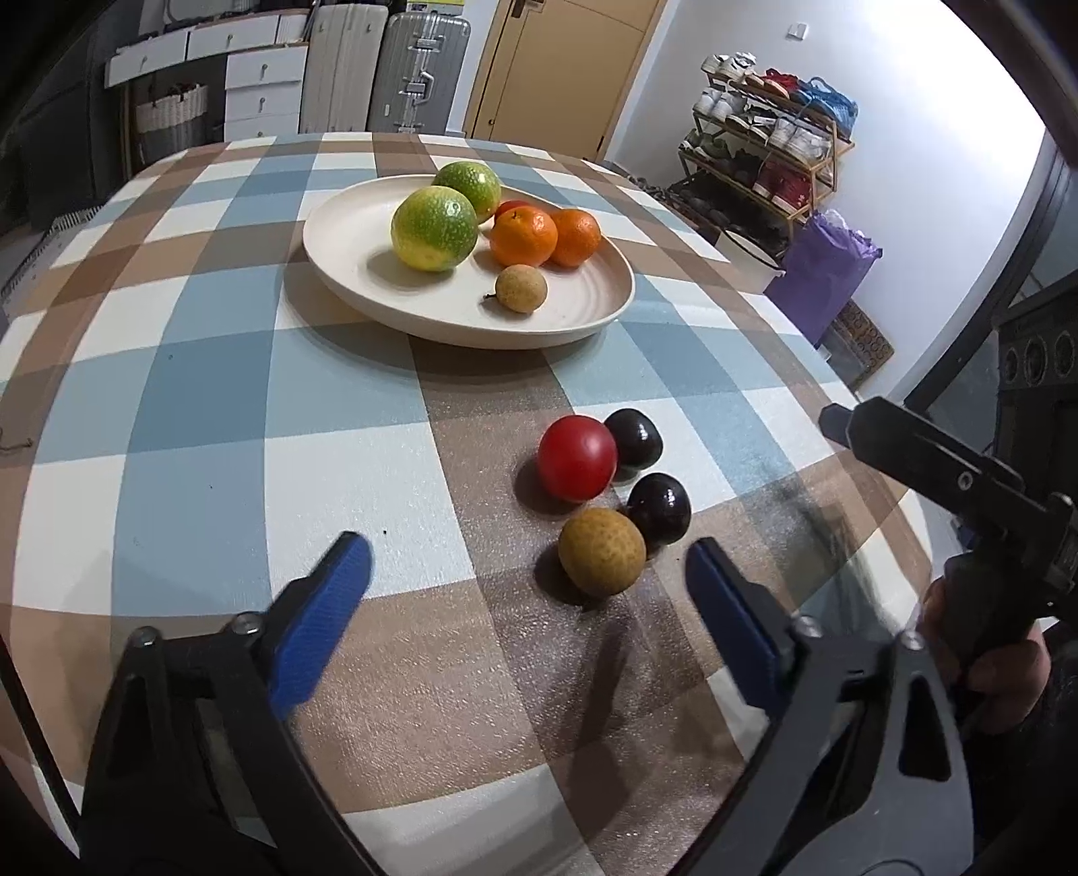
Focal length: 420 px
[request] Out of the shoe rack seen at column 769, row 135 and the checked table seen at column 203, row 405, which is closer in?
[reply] Should be the checked table.
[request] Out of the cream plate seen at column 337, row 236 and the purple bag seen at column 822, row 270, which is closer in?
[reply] Should be the cream plate.
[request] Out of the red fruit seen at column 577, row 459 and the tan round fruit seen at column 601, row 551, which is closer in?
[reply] Should be the tan round fruit.
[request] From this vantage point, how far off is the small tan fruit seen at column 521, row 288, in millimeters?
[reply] Somewhere near 237 mm.
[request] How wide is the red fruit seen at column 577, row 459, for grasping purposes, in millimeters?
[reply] I'd estimate 33 mm.
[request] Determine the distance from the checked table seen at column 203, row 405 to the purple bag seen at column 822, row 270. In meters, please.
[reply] It comes to 1.761 m.
